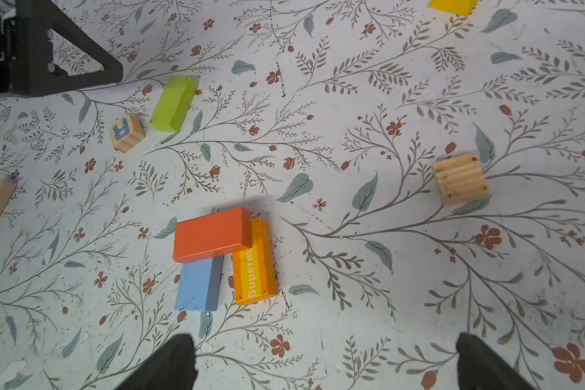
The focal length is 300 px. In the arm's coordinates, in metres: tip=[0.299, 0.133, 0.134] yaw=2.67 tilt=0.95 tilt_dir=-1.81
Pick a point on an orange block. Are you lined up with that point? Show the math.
Orange block: pixel (217, 234)
Spot straight below the gripper: (379, 342)
Error right in the image ~ -0.113 m
Error up in the image ~ 0.070 m
Image right, in the arm's axes = (cos(yaw), sin(yaw)) = (cos(2.67), sin(2.67)) = (-0.891, 0.454)
Image up, in the arm's axes = (-sin(yaw), cos(yaw)) = (-0.454, -0.891)
Move = error right * image right + error up * image up = -0.113 * (-0.891, 0.454) + 0.070 * (-0.454, -0.891) = (0.069, -0.114) m
New position = tip + move = (0.299, 0.133) + (0.069, -0.114) = (0.368, 0.019) m
Distance to move = sqrt(0.069**2 + (-0.114)**2) = 0.133 m
Lined up (within 0.02 m)? 0.133 >= 0.02, so no
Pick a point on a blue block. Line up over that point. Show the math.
Blue block: pixel (200, 273)
Spot straight below the gripper: (379, 342)
Error right in the image ~ -0.136 m
Error up in the image ~ 0.046 m
Image right, in the arm's axes = (cos(yaw), sin(yaw)) = (cos(2.67), sin(2.67)) = (-0.891, 0.454)
Image up, in the arm's axes = (-sin(yaw), cos(yaw)) = (-0.454, -0.891)
Move = error right * image right + error up * image up = -0.136 * (-0.891, 0.454) + 0.046 * (-0.454, -0.891) = (0.100, -0.103) m
New position = tip + move = (0.299, 0.133) + (0.100, -0.103) = (0.399, 0.030) m
Distance to move = sqrt(0.100**2 + (-0.103)**2) = 0.144 m
Already lined up (within 0.02 m)? 0.144 >= 0.02, so no
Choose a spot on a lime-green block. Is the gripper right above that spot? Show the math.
Lime-green block: pixel (170, 112)
Spot straight below the gripper: (379, 342)
Error right in the image ~ -0.202 m
Error up in the image ~ 0.206 m
Image right, in the arm's axes = (cos(yaw), sin(yaw)) = (cos(2.67), sin(2.67)) = (-0.891, 0.454)
Image up, in the arm's axes = (-sin(yaw), cos(yaw)) = (-0.454, -0.891)
Move = error right * image right + error up * image up = -0.202 * (-0.891, 0.454) + 0.206 * (-0.454, -0.891) = (0.086, -0.275) m
New position = tip + move = (0.299, 0.133) + (0.086, -0.275) = (0.385, -0.142) m
Distance to move = sqrt(0.086**2 + (-0.275)**2) = 0.288 m
Lined up (within 0.02 m)? 0.288 >= 0.02, so no
